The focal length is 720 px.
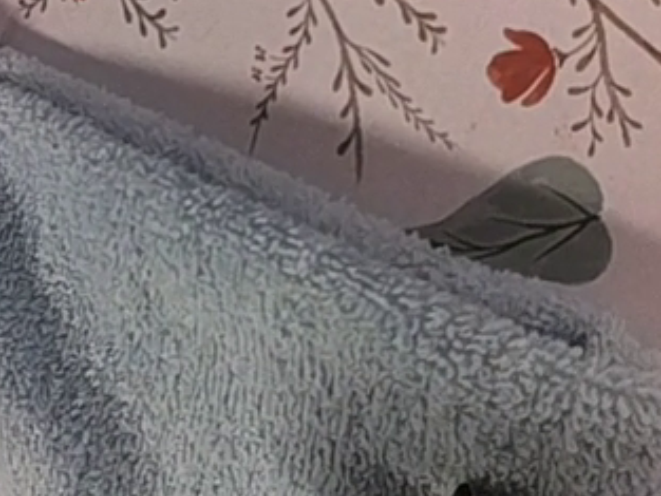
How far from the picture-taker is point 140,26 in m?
0.143

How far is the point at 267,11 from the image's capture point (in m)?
0.128

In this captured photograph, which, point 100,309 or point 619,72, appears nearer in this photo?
point 619,72

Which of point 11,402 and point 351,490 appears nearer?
point 351,490

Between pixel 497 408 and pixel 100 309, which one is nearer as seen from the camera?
pixel 497 408

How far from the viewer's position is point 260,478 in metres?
0.117

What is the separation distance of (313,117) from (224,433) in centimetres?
5.7

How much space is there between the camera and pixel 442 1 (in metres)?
0.112

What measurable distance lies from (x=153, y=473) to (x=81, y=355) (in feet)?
0.087

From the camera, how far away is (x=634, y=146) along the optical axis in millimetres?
99

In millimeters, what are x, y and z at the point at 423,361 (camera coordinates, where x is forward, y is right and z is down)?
(100, 13, 16)

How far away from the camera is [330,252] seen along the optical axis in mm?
107

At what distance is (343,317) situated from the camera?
0.106 meters

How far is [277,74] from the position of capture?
12.7cm

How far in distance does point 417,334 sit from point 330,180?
0.115ft

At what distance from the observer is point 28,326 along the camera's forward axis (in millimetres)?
135

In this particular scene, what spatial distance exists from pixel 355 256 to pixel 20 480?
0.088 meters

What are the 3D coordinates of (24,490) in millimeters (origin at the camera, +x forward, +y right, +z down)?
(136, -63, 52)

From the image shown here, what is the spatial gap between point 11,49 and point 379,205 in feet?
0.326

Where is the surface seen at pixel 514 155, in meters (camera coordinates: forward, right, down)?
(0.108, 0.028, -0.014)
